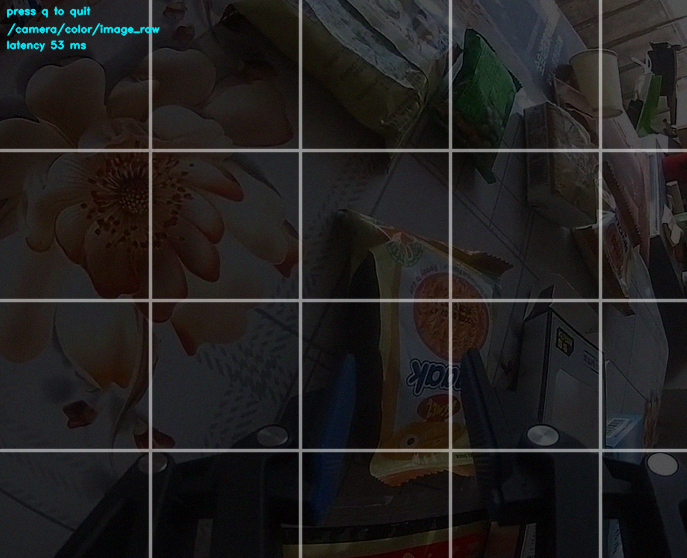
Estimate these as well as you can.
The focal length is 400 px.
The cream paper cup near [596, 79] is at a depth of 39.0 cm.
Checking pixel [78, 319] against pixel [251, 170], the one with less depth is pixel [78, 319].
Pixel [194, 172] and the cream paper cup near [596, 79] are 49.8 cm apart.
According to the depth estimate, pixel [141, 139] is 11.5 cm from the camera.
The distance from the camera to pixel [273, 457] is 7.6 cm.
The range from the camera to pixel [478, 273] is 15.1 cm.
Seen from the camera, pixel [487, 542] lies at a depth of 15.7 cm.
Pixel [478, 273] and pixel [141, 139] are 13.2 cm apart.
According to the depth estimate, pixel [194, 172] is 12.4 cm from the camera.
